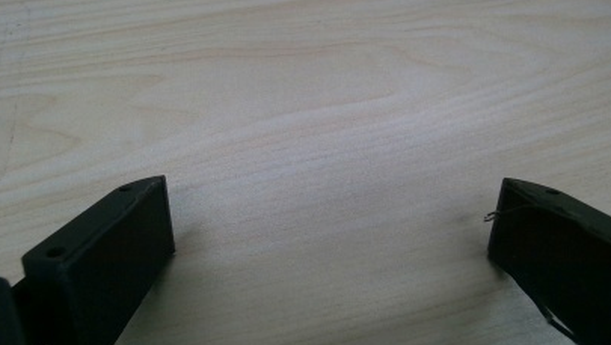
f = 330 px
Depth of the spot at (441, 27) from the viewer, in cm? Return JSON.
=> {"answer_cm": 14.1}
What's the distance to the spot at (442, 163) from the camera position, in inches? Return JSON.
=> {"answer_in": 4.5}
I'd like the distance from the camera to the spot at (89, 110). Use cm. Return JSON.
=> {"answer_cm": 12.3}
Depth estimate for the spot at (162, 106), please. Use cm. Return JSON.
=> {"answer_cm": 12.4}
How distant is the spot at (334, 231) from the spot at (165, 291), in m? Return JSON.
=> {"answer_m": 0.054}
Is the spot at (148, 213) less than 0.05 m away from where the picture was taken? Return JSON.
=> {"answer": false}
